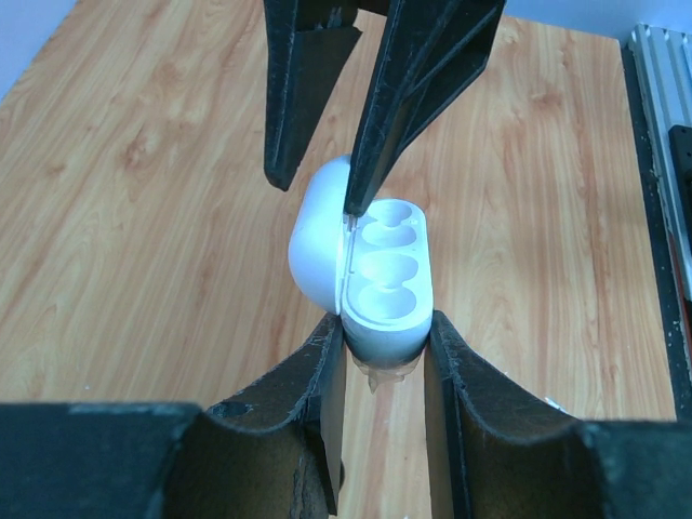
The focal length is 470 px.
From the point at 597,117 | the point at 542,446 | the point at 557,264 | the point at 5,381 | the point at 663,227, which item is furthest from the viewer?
the point at 597,117

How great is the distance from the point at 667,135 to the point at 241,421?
668 millimetres

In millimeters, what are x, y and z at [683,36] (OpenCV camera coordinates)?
(511, -339, 657)

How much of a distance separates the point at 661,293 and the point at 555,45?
378 mm

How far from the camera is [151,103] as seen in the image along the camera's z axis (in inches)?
20.87

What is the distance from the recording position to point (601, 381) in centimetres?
40.5

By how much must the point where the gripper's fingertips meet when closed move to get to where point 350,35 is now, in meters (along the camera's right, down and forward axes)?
(-0.012, -0.099, 0.019)

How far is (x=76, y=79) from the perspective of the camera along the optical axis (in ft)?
1.766

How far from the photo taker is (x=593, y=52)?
0.626m

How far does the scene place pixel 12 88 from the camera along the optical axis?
527mm

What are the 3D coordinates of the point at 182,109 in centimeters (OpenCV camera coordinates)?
(-17.7, -16.3, 52.8)

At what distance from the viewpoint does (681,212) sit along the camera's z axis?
497mm

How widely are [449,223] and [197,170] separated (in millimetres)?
262

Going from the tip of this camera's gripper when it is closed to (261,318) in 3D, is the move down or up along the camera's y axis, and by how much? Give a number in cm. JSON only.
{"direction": "down", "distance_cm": 3.3}

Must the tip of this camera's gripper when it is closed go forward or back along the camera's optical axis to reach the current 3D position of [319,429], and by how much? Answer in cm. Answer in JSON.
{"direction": "back", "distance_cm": 7.6}

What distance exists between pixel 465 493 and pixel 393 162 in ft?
0.356

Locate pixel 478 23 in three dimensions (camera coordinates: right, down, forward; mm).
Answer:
(42, -75, 144)

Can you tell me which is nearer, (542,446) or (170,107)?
(542,446)

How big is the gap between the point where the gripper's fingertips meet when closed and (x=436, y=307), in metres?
0.294

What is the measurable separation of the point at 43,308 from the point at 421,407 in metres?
0.328

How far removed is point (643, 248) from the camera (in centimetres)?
47.5

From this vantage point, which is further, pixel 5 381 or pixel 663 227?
pixel 663 227

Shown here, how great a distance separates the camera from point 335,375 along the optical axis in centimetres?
10.3

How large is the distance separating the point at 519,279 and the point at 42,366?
421 mm

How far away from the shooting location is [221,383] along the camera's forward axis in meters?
0.393

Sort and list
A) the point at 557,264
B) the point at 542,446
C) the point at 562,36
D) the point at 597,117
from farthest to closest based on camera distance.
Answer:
the point at 562,36 > the point at 597,117 > the point at 557,264 > the point at 542,446
